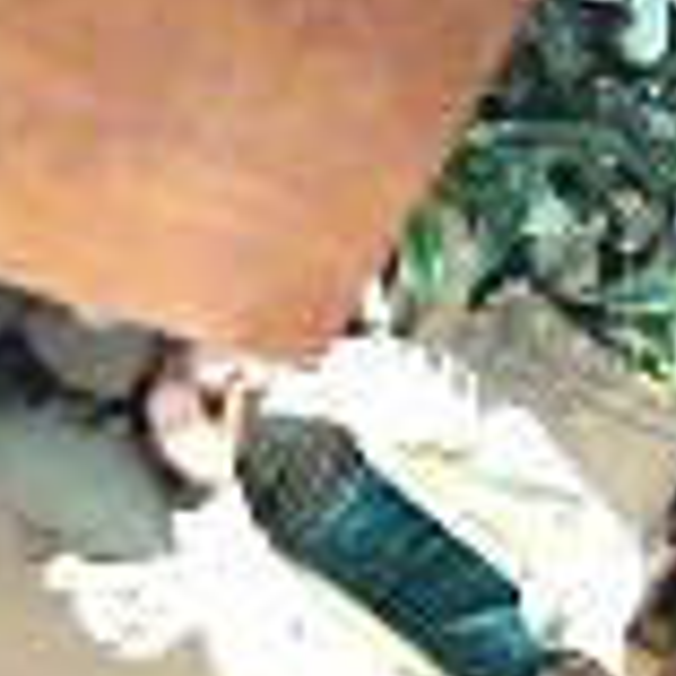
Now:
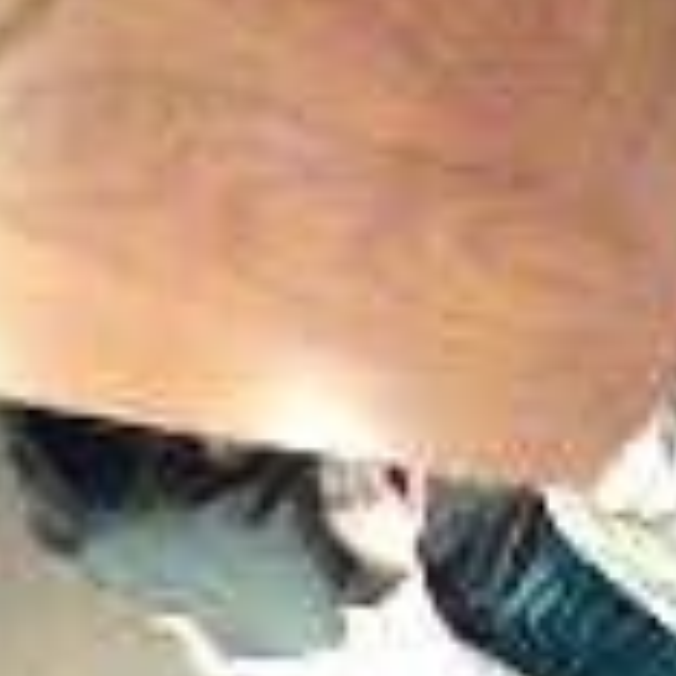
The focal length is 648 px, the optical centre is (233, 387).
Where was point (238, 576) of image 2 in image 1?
[76, 472]
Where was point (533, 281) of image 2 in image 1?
[200, 195]
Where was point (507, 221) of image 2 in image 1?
[169, 155]
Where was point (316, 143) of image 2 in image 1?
[32, 109]
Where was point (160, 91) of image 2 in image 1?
out of view
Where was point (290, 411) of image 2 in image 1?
[35, 263]
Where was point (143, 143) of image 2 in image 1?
out of view
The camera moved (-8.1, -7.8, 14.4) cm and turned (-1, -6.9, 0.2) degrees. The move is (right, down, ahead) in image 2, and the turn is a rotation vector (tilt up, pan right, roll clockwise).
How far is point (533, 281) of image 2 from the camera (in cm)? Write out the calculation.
Same point in image 1: (200, 195)
Lens distortion: too large to triangulate
Depth ≈ 21.5 cm
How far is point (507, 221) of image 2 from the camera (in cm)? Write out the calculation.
Same point in image 1: (169, 155)
Lens distortion: too large to triangulate
Depth ≈ 19.3 cm
